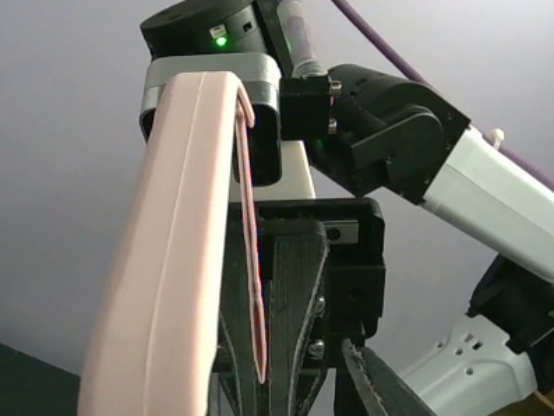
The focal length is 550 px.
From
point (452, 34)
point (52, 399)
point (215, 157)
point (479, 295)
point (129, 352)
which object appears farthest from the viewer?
point (452, 34)

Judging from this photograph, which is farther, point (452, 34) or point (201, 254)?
point (452, 34)

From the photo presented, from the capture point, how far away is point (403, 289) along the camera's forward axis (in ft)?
2.412

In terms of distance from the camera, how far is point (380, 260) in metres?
0.222

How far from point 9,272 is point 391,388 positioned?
701 millimetres

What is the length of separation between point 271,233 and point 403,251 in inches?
21.65

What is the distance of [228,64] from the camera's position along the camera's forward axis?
0.173 m

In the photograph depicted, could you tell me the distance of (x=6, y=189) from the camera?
653 millimetres

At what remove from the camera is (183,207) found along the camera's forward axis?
0.068 meters

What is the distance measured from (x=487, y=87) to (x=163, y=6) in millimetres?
394

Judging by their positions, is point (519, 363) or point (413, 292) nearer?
point (519, 363)

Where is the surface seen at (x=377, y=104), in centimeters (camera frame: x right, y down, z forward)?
(5.3, -5.5, 28.9)

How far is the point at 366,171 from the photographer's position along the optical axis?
0.924 ft

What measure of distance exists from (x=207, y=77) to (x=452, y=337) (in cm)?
39.7

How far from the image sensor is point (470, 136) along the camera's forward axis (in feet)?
1.053

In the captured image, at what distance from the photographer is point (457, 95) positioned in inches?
26.03

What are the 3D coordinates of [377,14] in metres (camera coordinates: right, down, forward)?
(0.116, -0.224, 0.631)

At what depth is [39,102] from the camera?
630mm

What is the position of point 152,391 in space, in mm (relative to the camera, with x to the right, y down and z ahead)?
(-12, 17, 52)

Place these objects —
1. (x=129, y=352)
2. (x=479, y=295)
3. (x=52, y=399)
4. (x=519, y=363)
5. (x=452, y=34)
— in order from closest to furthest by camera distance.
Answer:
1. (x=129, y=352)
2. (x=519, y=363)
3. (x=479, y=295)
4. (x=52, y=399)
5. (x=452, y=34)

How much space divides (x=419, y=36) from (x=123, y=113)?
359mm

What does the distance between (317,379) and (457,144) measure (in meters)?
0.173
